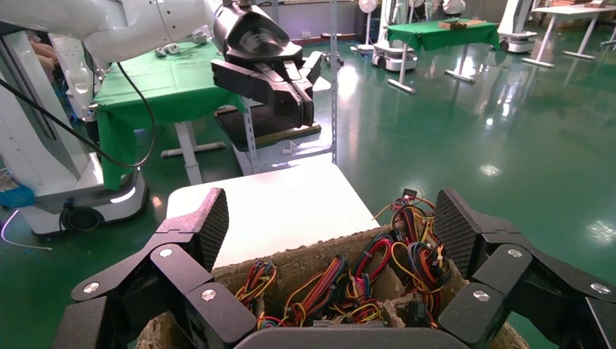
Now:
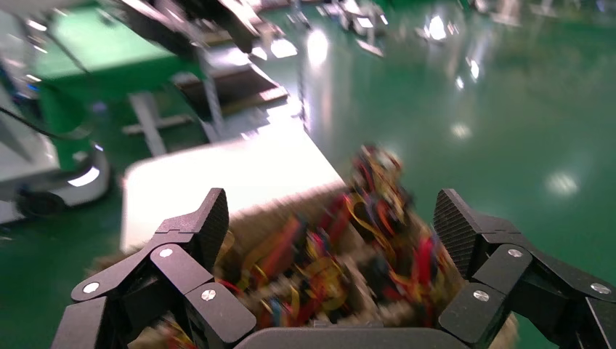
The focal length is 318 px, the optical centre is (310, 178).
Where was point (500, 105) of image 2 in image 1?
[533, 145]
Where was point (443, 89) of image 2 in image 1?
[472, 127]
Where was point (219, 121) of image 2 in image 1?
[253, 151]
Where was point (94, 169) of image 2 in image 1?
[133, 188]
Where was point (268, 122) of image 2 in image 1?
[300, 155]
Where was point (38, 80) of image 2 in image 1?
[96, 105]
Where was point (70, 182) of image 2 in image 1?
[111, 200]
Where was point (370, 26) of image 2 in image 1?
[401, 63]
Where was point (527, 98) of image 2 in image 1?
[561, 140]
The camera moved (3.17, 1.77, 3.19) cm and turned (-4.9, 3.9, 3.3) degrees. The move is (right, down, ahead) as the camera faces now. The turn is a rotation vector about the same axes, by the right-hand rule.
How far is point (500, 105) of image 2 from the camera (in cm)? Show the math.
Match in image 1: (533, 145)
Lens distortion: small
Without the rotation = (533, 145) rotated by (4.9, -3.9, -3.3) degrees = (502, 107)
Parallax in x = 502 - 500 = 2 px, too small to triangulate
Depth by eye: about 244.2 cm
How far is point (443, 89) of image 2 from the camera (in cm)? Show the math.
Match in image 1: (472, 127)
Lens distortion: small
Without the rotation = (472, 127) rotated by (4.9, -3.9, -3.3) degrees = (444, 92)
Parallax in y = 92 - 89 = 3 px, too small to triangulate
Depth by eye: about 271.5 cm
